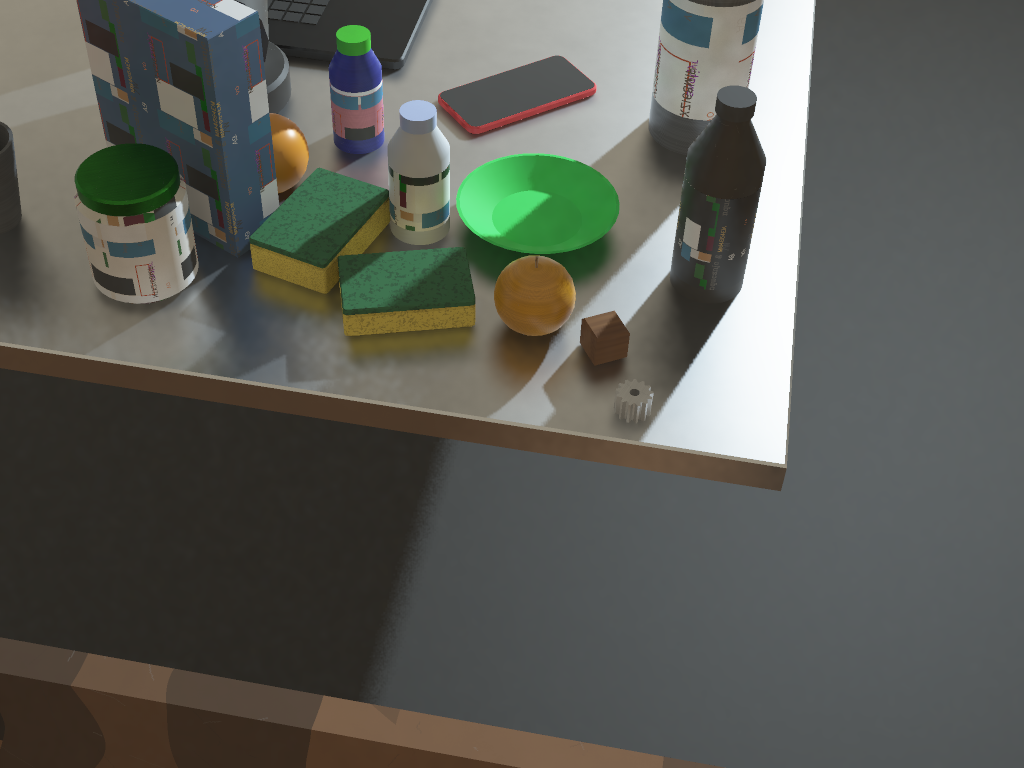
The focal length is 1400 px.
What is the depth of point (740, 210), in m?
1.10
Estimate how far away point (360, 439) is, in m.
2.22
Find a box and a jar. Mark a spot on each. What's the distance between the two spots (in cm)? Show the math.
Box: pixel (190, 102), depth: about 109.6 cm
Jar: pixel (136, 223), depth: about 107.7 cm
Offset across the image: about 10.4 cm
Depth offset = 109.6 - 107.7 = 1.9 cm
Total distance = sqrt(offset across the image^2 + depth offset^2) = sqrt(10.4^2 + 1.9^2) = 10.6 cm
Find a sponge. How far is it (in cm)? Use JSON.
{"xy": [319, 229], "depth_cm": 116.0}
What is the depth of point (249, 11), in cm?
106.5
